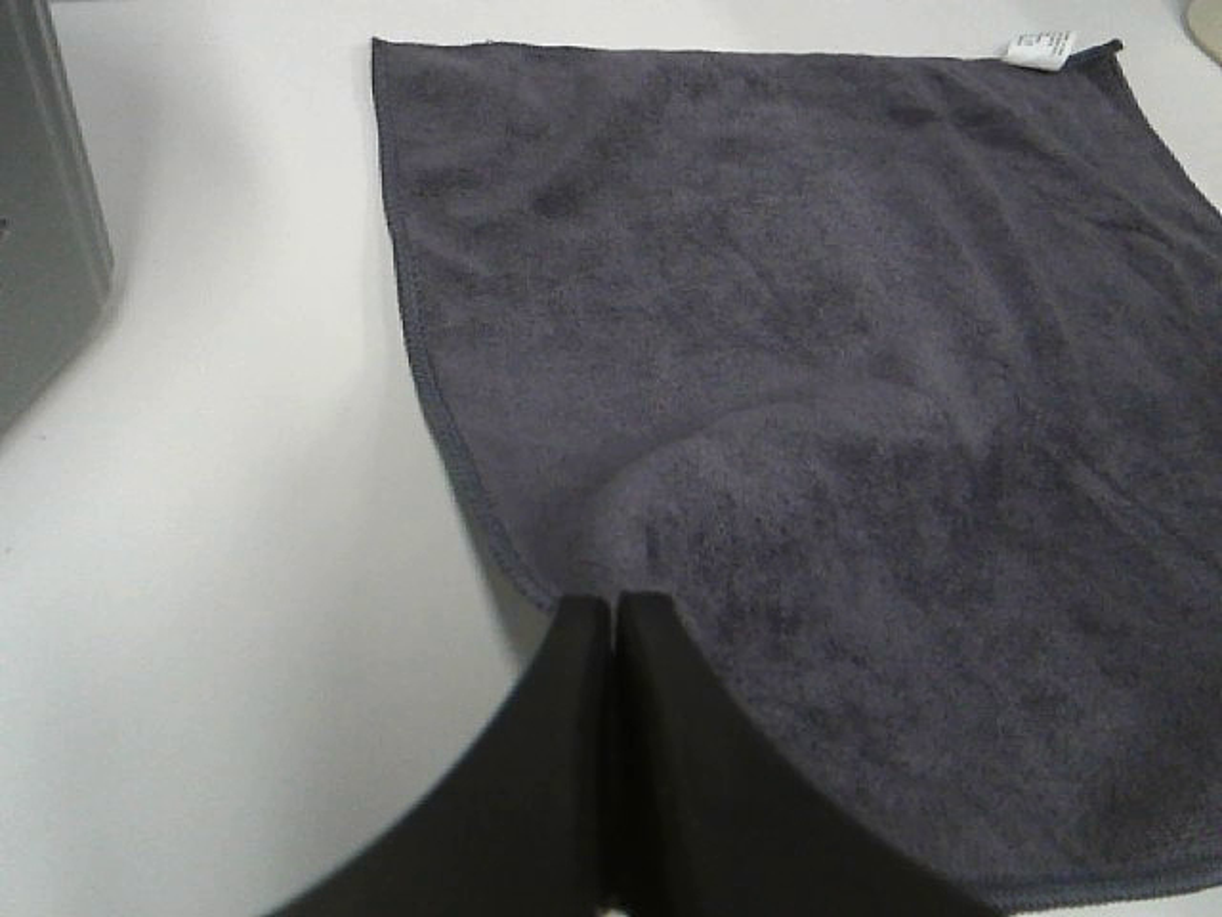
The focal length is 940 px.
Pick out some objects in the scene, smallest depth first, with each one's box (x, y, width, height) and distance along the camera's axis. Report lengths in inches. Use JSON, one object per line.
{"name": "gray box", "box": [0, 0, 113, 430], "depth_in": 8.7}
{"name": "dark gray cloth", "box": [374, 42, 848, 864], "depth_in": 11.8}

